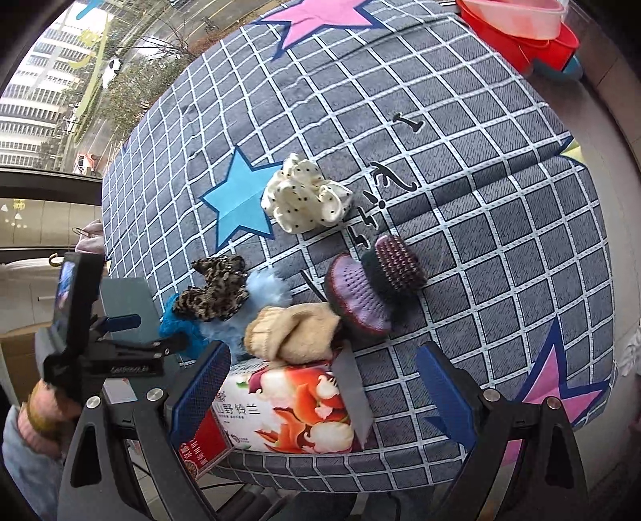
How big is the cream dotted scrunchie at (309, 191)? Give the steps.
Real size ~ 6.0 cm
Opposite edges: (283, 230), (324, 176)
Apparent size = sqrt((324 - 283)**2 + (230 - 176)**2) = 68 px
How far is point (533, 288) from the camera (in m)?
0.163
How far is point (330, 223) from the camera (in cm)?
19.7
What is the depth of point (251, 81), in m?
0.255
